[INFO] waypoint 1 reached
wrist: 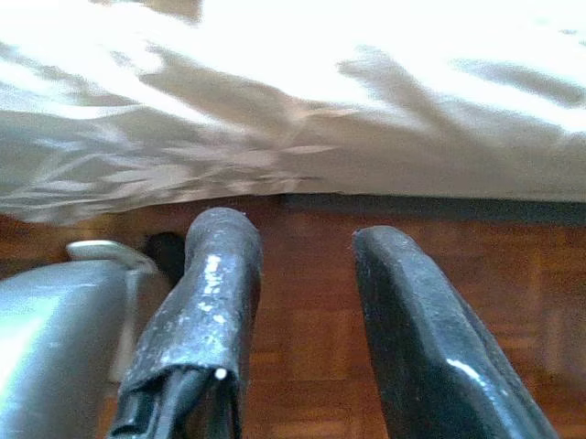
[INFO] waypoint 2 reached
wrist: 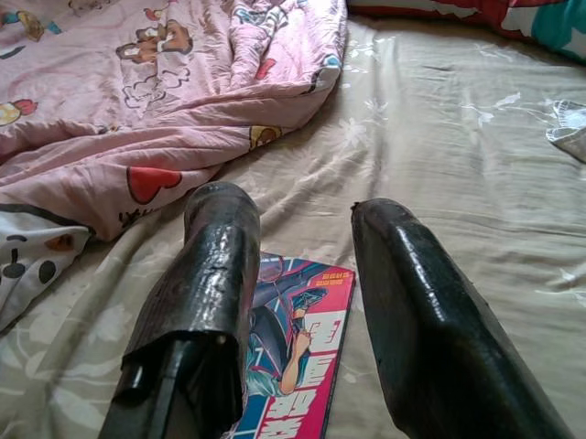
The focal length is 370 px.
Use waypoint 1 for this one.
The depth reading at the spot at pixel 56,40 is 21.2 centimeters.
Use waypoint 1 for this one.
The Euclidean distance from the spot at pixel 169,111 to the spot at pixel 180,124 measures 1.6 centimeters.
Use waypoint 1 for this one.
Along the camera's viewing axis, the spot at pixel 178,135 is 28.1 centimeters out.
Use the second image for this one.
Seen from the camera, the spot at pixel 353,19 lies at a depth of 92.5 centimeters.
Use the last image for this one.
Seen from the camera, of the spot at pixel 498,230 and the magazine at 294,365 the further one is the spot at pixel 498,230.
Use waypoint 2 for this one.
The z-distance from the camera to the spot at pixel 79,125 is 52.5 centimeters.
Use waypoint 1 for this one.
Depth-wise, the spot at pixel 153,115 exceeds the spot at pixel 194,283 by 19.4 centimeters.
